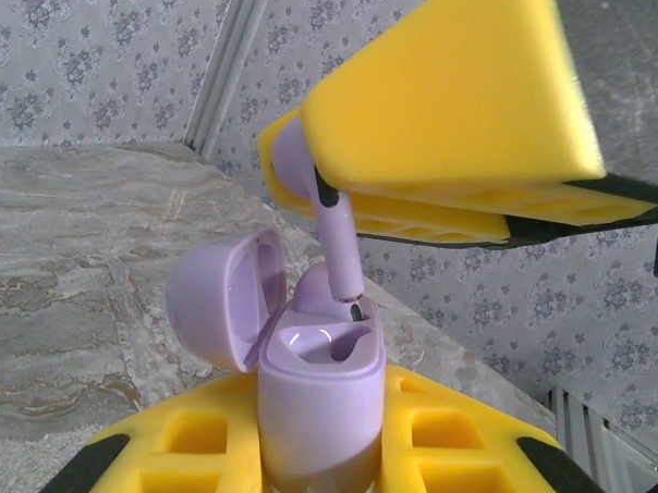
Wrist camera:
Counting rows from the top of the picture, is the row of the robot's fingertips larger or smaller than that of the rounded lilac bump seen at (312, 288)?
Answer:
larger
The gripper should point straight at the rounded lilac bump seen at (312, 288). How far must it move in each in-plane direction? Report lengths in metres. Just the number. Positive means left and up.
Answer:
+0.002, +0.026
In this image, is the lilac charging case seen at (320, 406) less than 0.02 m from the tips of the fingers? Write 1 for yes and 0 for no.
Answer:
0
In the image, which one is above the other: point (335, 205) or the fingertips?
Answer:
point (335, 205)
